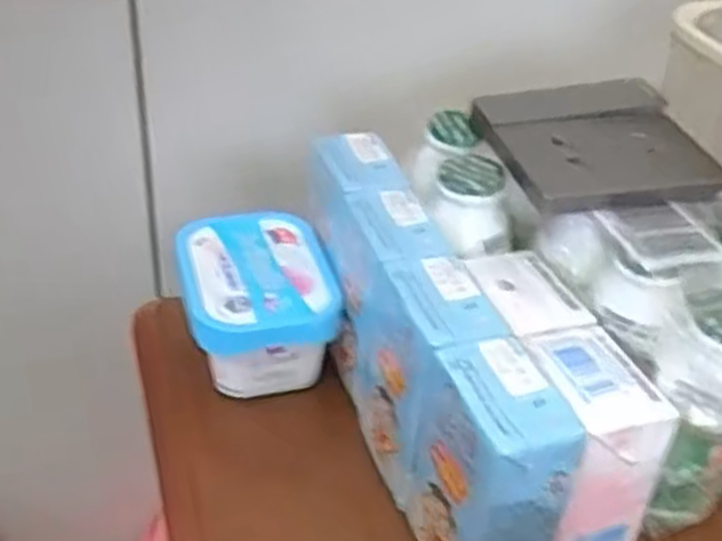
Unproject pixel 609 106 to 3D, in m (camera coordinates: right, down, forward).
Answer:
(0.115, -0.076, 0.415)

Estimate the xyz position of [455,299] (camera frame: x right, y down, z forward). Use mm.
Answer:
(34, 11, 329)

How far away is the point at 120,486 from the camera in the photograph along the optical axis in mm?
752

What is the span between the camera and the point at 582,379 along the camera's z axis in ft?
1.026

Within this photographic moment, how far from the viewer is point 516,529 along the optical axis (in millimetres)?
290

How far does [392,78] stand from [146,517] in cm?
41.9

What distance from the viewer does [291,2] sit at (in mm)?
548

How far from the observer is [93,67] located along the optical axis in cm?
56.2

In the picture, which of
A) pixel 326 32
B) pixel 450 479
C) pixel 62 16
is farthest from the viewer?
pixel 326 32

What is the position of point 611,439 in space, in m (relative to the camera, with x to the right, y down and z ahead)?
(0.084, 0.057, 0.301)

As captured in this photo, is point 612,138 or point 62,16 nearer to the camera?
point 612,138

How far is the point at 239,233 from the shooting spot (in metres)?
0.422

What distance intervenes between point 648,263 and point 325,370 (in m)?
0.150

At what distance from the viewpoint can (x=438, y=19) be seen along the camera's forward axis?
579mm

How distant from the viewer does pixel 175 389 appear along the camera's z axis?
0.403 m

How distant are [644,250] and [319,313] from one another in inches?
5.24

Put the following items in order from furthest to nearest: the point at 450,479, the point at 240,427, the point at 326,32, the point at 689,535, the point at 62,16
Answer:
the point at 326,32, the point at 62,16, the point at 240,427, the point at 689,535, the point at 450,479

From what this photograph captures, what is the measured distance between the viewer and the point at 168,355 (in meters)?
0.417

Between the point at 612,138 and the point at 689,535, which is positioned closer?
the point at 689,535

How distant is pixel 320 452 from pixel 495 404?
0.120 metres

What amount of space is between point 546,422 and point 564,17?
389 millimetres

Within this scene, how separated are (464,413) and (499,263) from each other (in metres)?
0.106

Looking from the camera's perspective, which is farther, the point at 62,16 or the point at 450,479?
the point at 62,16
